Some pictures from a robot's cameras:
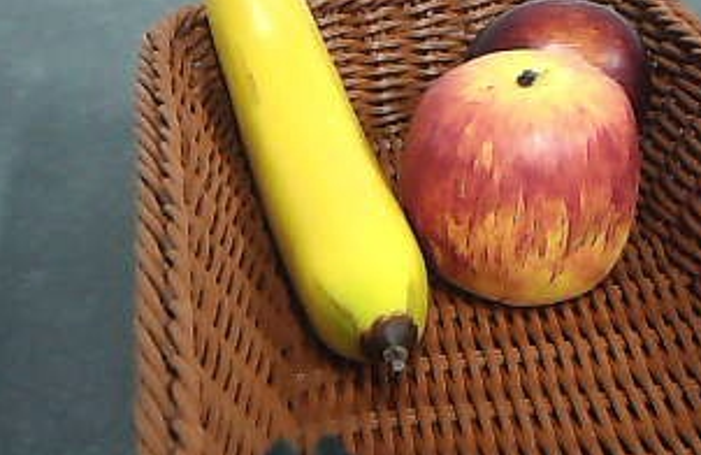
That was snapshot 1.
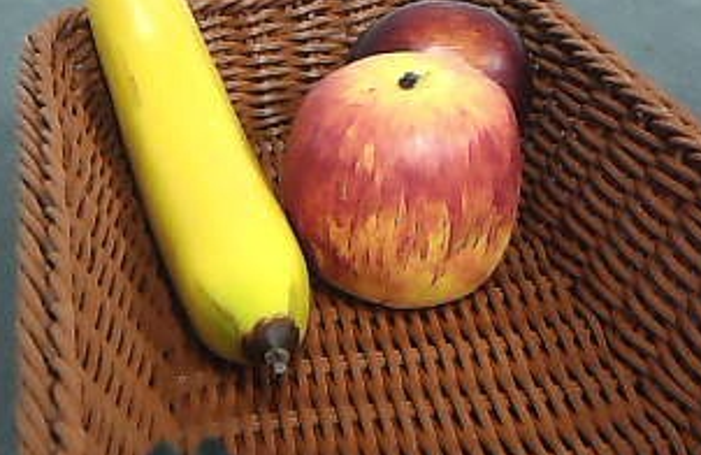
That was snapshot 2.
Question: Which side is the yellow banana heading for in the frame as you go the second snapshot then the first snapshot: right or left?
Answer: Right.

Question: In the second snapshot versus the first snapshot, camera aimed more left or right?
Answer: Right.

